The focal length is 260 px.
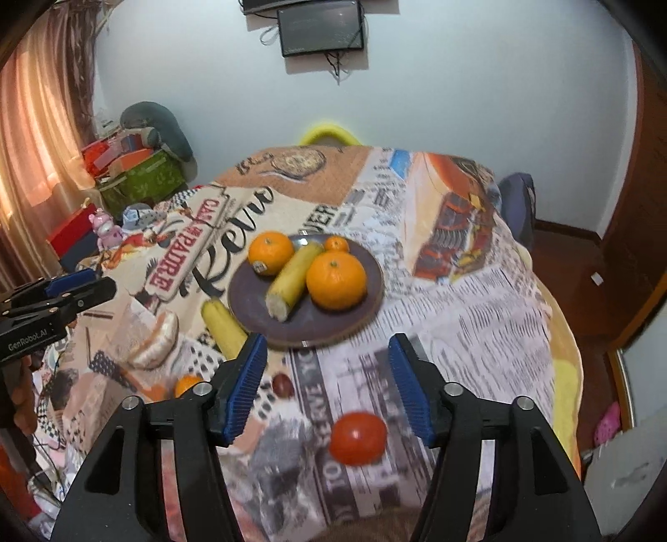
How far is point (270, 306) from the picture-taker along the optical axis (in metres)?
0.285

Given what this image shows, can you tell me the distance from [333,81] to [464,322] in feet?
4.170

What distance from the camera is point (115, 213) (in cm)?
119.0

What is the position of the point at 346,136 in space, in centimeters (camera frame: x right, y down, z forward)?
(10.3, -72.4, 119.4)

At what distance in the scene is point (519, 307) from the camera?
0.826 ft

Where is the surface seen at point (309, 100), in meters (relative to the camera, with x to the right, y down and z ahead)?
(-0.088, -0.900, 1.100)

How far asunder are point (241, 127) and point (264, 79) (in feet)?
1.050

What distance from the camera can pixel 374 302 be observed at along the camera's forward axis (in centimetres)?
28.3

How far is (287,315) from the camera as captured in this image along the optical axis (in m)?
0.282

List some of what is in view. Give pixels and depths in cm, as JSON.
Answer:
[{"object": "dark round plate", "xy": [251, 299], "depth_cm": 31.3}, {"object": "red tomato", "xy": [358, 438], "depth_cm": 16.6}, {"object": "banana", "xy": [293, 279], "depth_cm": 29.3}, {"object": "dark red fruit", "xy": [283, 385], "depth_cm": 22.3}]

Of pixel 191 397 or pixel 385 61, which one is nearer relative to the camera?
pixel 191 397

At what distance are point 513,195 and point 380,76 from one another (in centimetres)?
90.2

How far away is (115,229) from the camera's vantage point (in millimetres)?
753

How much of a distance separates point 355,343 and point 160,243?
0.380 metres

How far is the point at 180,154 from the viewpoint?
1287 mm

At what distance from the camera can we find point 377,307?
29.8cm

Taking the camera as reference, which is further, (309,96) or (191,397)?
(309,96)

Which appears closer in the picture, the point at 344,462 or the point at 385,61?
the point at 344,462
